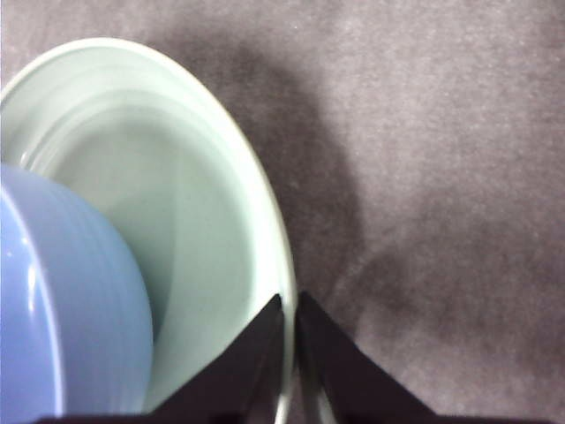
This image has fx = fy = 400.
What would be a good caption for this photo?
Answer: A robot gripper at the rim of a pale green dish, with a blue piece of dishware beside it.
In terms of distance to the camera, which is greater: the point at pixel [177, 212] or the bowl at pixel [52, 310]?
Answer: Farther: the point at pixel [177, 212]
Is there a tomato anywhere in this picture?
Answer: No, there is no tomato in view.
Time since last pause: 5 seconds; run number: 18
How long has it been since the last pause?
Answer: It has been 5 seconds since the last pause.
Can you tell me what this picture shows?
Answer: It is a close-up of a pale green round dish and a blue rounded piece of dishware over a greyish-brown surface, with dark gripper tips at the bottom edge.
